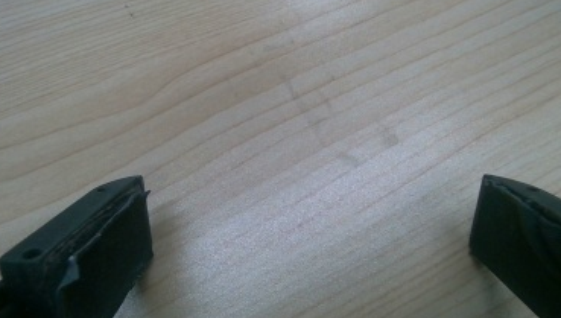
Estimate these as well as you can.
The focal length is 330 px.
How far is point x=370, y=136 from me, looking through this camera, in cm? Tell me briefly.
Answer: Along the camera's viewing axis, point x=370, y=136 is 11.4 centimeters out.
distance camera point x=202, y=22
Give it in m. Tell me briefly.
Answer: Seen from the camera, point x=202, y=22 lies at a depth of 0.137 meters.
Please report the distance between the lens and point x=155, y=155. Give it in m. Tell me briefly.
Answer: The estimated depth of point x=155, y=155 from the camera is 0.111 meters.
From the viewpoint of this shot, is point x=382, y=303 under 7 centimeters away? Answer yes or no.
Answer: No
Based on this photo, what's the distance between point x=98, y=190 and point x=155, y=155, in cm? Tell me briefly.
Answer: Taking depth into account, point x=98, y=190 and point x=155, y=155 are 3.5 centimeters apart.
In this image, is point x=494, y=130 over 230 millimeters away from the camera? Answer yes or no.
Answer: No
